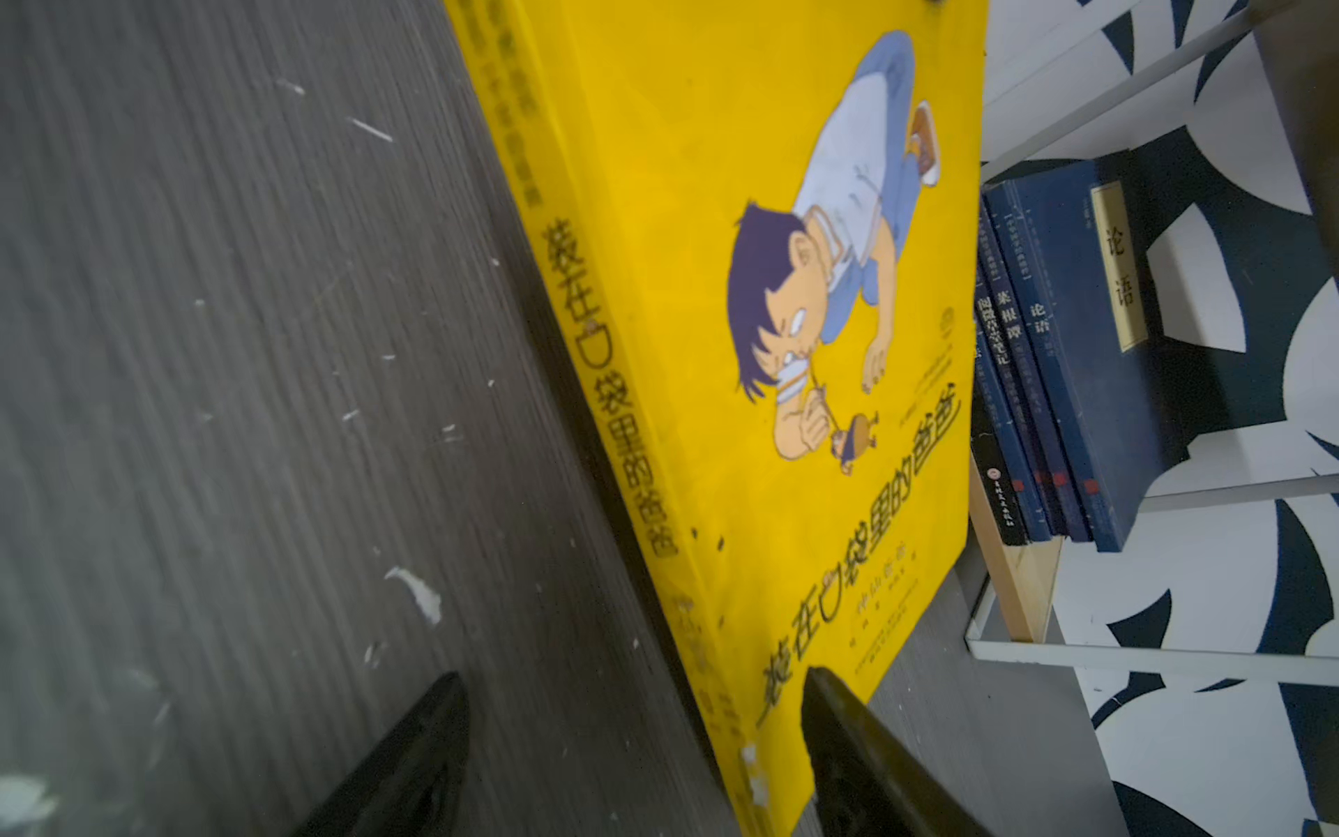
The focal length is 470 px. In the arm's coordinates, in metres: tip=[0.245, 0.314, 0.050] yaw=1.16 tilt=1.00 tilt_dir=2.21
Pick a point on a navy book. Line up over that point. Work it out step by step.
Navy book: at (1067, 213)
Going straight down, the gripper lands at: (542, 673)
Gap right in the image ≈ 0.254 m
Gap up in the image ≈ 0.208 m
Image right, in the arm's axes = (cos(yaw), sin(yaw)) = (cos(1.16), sin(1.16)) = (0.399, 0.917)
Image up, in the arm's axes = (-sin(yaw), cos(yaw)) = (-0.917, 0.399)
Move = gap right × image right + gap up × image up = 0.254 × (0.399, 0.917) + 0.208 × (-0.917, 0.399) = (-0.089, 0.316) m
Target = tip + move = (0.245, 0.314) + (-0.089, 0.316) = (0.156, 0.630) m
Length of the move = √((-0.089)² + 0.316²) = 0.328 m
Lined up to begin with (within 0.02 m)? 0.328 ≥ 0.02, so no
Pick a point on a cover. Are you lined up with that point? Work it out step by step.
Cover: at (741, 152)
Going straight down, the gripper lands at: (542, 673)
Gap right in the image ≈ -0.010 m (as if seen from straight overhead; perspective puts the point's pixel right of the landing spot)
Gap up in the image ≈ 0.090 m
Image right, in the arm's axes = (cos(yaw), sin(yaw)) = (cos(1.16), sin(1.16)) = (0.399, 0.917)
Image up, in the arm's axes = (-sin(yaw), cos(yaw)) = (-0.917, 0.399)
Move = gap right × image right + gap up × image up = -0.010 × (0.399, 0.917) + 0.090 × (-0.917, 0.399) = (-0.087, 0.027) m
Target = tip + move = (0.245, 0.314) + (-0.087, 0.027) = (0.158, 0.341) m
Length of the move = √((-0.087)² + 0.027²) = 0.091 m
Lined up (within 0.02 m)? 0.091 ≥ 0.02, so no
